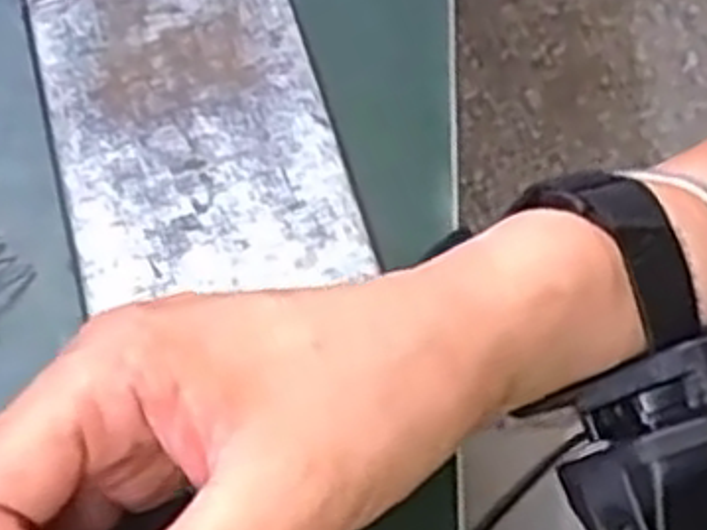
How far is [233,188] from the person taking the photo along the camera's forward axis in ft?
1.130

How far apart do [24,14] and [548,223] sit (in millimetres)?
173

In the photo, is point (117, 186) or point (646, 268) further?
point (117, 186)

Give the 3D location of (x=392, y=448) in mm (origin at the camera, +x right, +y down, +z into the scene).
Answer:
(8, 36, 245)

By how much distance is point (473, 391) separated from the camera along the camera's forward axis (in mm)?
259

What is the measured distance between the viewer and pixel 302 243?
0.338 meters

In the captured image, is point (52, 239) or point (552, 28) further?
point (552, 28)

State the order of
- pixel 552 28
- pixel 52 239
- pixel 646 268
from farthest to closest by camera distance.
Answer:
pixel 552 28
pixel 52 239
pixel 646 268

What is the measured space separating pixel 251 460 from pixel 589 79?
1171 mm

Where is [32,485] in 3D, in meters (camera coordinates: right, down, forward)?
(-0.061, 0.042, 0.229)

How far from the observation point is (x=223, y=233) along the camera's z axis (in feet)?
1.103

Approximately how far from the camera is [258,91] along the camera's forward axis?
36.4cm

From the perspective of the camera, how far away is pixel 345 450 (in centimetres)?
24.0

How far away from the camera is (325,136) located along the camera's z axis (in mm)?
356

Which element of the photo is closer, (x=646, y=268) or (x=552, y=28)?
(x=646, y=268)

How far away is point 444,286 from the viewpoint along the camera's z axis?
0.896ft

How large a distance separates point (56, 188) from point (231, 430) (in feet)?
0.413

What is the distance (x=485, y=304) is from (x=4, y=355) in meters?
0.129

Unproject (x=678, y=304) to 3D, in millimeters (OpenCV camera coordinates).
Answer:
(78, 10, 303)

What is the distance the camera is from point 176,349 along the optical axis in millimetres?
241

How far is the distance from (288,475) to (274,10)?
0.609 ft

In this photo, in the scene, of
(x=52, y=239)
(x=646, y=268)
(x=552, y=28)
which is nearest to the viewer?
(x=646, y=268)

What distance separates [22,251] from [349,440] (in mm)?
130
